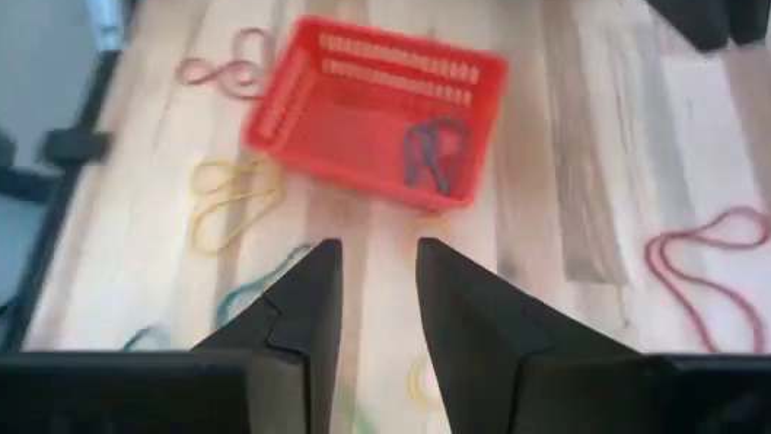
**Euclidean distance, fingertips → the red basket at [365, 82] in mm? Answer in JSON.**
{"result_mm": 288}

